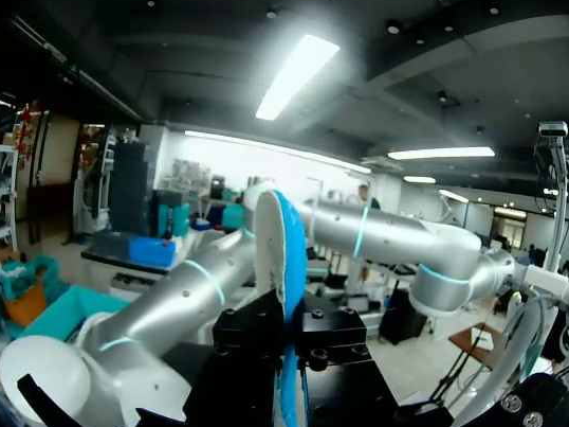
How far does the camera sit from point (436, 99) (feet)? Digits only. 8
What is the distance between the camera and point (141, 252) (feet)? Digits only. 4
Quick one: depth of point (203, 203) (feet)? Digits only. 15
Which object, point (366, 140) or point (144, 165), has more distance to the camera? point (366, 140)
how far away is point (462, 124) from point (203, 203)
I need it in feet. Digits only. 17
How far away from the viewer does point (462, 124) sit (feet)? Digits only. 8
